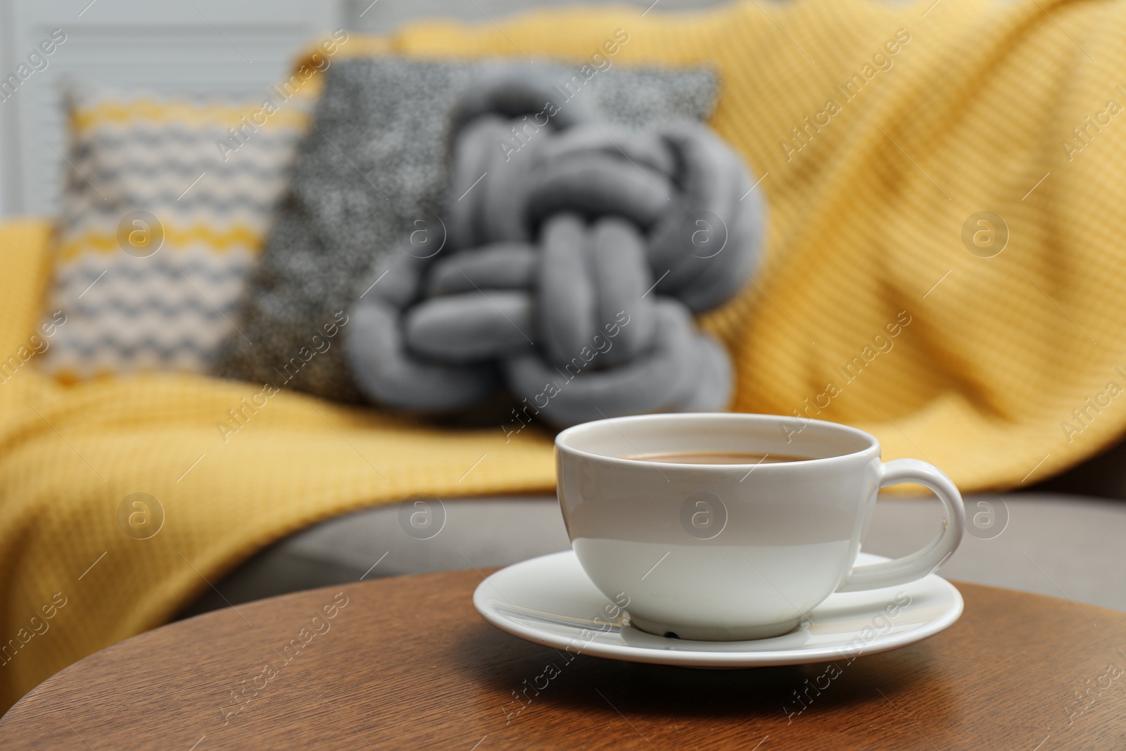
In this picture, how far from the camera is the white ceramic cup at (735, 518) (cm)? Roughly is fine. 49
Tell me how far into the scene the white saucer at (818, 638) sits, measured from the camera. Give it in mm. 507
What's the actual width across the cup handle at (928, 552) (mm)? 32
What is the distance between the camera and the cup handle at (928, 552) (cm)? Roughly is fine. 52
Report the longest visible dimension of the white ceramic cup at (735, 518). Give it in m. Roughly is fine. 0.12
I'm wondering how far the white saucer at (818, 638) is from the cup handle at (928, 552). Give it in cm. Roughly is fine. 5
